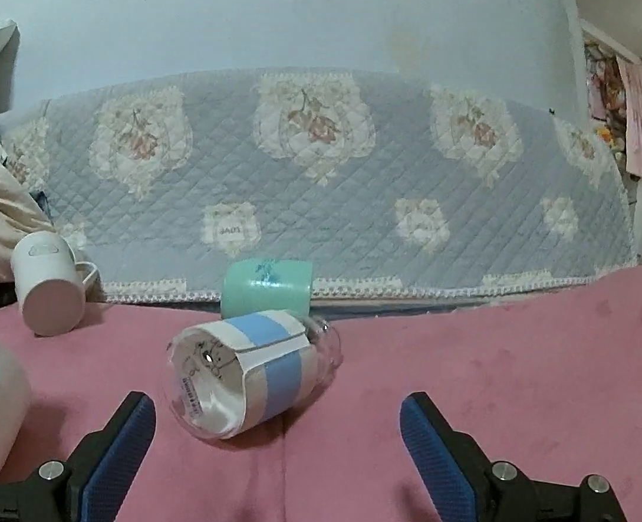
How far into the scene is the spot at x=226, y=302, counting from the camera? Roughly is fine.

14 inches.

What's the range from the camera to the spot at x=494, y=417? Roughly is fine.

9 inches.

Say the depth of the spot at x=280, y=302. Roughly is fine.

13 inches.

Of the spot at x=109, y=455 and the spot at x=466, y=39, which sits deeper in the scene?

The spot at x=466, y=39.

Measure how far the spot at x=109, y=455 and the spot at x=312, y=99 are from each other. Roughly is fine.

22 inches.

How much is the distance from the spot at x=494, y=417 to the spot at x=280, y=302? Roughly is fine.

8 inches.

